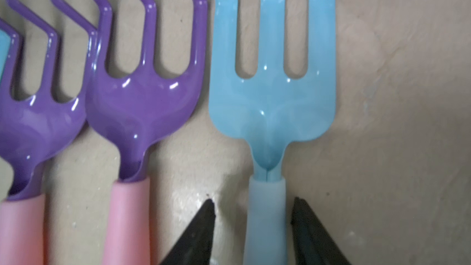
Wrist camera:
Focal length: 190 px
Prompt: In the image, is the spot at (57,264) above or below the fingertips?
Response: below

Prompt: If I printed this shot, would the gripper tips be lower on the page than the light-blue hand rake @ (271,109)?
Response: yes

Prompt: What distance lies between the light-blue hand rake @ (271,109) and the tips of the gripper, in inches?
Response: 2.0 inches

